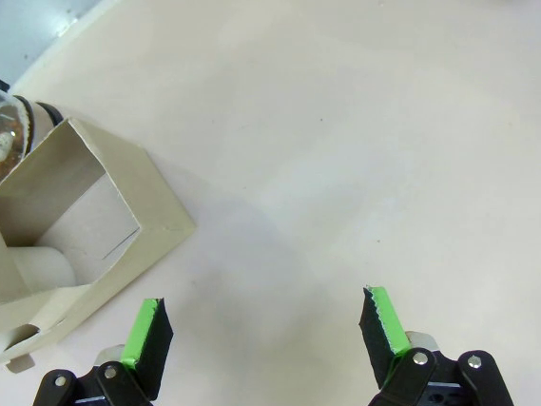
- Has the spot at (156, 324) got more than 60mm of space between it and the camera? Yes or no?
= Yes
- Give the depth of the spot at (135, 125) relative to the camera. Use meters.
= 0.258
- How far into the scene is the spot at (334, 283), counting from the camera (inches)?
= 9.1
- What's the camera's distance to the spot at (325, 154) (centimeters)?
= 24.0
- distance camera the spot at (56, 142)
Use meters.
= 0.176
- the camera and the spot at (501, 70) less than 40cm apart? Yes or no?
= Yes
